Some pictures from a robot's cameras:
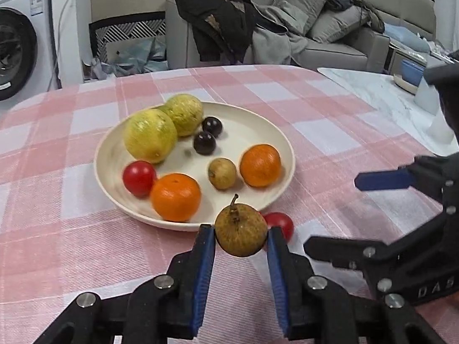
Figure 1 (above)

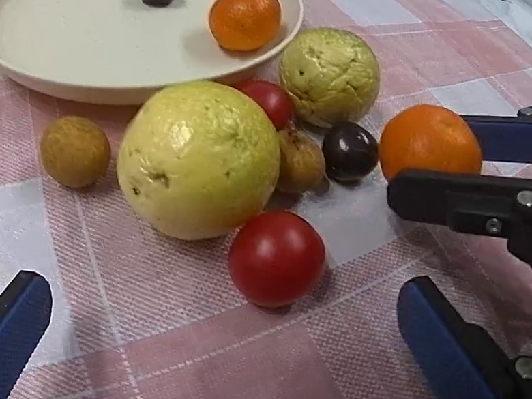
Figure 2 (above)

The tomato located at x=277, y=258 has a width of 31 mm.
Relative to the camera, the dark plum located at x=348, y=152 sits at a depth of 168 mm.
